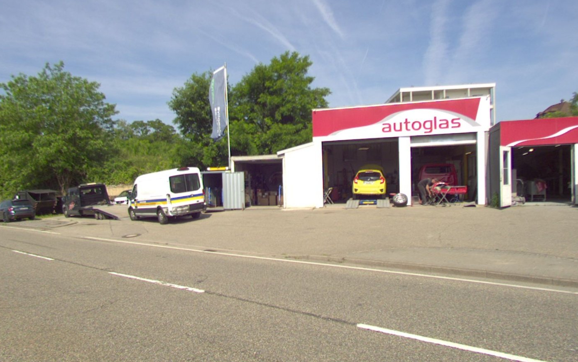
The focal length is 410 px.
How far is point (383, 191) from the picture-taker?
21.3 meters

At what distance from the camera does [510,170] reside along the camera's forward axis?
17.7 metres

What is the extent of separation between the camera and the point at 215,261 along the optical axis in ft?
34.2

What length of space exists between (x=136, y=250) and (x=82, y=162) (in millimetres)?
27445

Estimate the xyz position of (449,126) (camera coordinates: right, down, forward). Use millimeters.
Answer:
(7344, -2407, 19847)

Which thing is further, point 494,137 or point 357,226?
point 494,137

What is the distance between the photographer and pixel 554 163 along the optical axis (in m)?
26.4

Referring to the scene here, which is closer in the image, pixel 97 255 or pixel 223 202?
pixel 97 255

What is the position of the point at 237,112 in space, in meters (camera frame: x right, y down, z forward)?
(-4.15, -5.28, 32.89)

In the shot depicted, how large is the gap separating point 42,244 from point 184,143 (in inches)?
725

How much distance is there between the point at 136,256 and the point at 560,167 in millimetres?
23843

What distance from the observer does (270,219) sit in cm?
1841

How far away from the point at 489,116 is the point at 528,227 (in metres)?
7.65

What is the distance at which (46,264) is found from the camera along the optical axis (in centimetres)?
972

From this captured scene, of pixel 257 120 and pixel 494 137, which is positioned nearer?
pixel 494 137

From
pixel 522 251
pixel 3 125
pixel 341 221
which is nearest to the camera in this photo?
pixel 522 251

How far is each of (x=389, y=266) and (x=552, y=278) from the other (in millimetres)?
2820

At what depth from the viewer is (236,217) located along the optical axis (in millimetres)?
19743

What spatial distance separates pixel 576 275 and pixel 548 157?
2414 centimetres

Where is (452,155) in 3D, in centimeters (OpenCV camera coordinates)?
(1046, -157, 2764)

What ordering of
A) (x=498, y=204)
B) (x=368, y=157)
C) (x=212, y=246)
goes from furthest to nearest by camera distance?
(x=368, y=157), (x=498, y=204), (x=212, y=246)

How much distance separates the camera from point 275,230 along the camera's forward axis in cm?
1544

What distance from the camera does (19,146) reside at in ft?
106
